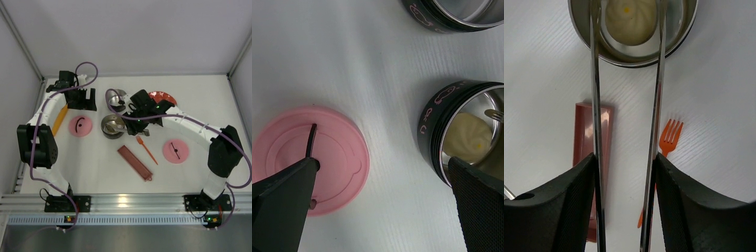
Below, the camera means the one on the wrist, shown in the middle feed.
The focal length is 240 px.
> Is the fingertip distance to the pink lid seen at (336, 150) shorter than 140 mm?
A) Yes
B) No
A
